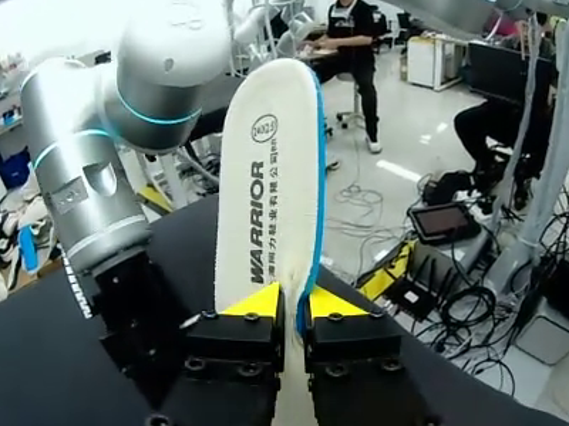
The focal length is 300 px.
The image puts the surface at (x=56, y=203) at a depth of 218 mm.
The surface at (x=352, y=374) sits 72 mm from the camera.
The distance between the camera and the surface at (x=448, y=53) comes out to 3170 mm.
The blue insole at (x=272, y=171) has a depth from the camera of 131 mm.
